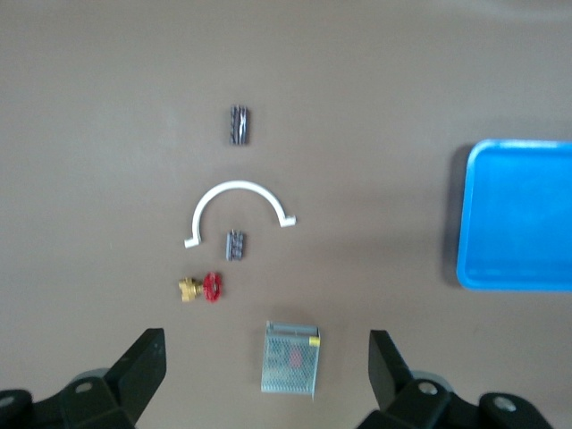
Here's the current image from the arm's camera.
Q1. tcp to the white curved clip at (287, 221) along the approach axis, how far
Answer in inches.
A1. 17.4 inches

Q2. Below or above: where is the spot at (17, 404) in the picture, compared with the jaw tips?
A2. below

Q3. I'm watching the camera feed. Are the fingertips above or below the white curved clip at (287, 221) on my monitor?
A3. below

